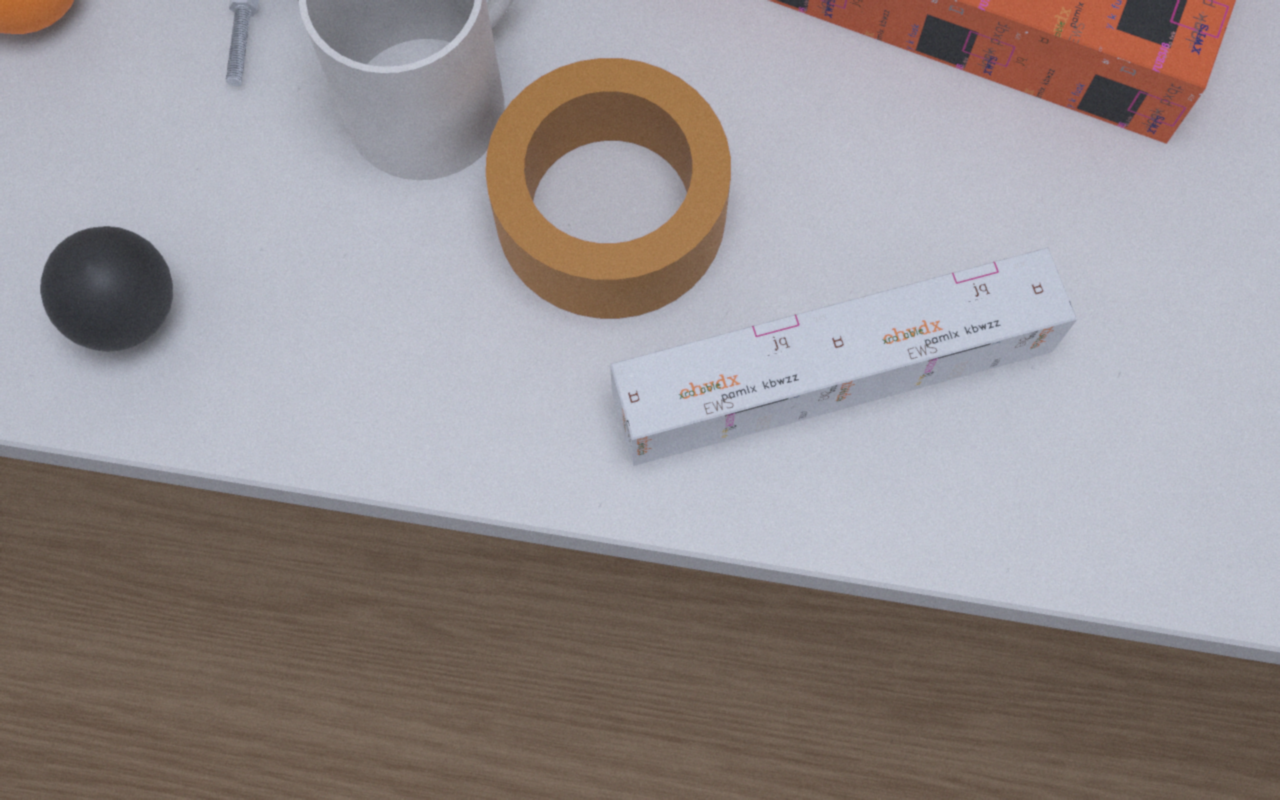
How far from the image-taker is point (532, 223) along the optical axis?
0.657 metres

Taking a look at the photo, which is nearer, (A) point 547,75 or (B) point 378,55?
(A) point 547,75

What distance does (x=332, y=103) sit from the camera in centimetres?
73.0

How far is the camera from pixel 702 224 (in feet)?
2.153

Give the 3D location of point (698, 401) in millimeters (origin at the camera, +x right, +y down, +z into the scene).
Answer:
(25, 1, 635)

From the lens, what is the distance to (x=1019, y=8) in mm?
682

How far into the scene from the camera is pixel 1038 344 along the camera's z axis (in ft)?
2.190

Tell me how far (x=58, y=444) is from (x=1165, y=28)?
1.779 feet

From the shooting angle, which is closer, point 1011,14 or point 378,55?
point 1011,14

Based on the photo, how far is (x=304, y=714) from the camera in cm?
134.1

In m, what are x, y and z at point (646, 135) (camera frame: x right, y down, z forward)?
(0.003, -0.127, 0.709)

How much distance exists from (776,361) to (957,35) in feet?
0.641

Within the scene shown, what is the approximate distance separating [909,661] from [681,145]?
79.1cm

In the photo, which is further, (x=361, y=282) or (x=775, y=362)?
(x=361, y=282)

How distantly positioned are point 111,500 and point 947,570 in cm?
98.3

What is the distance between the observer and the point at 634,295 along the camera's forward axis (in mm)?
669

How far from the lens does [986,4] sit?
0.682 metres
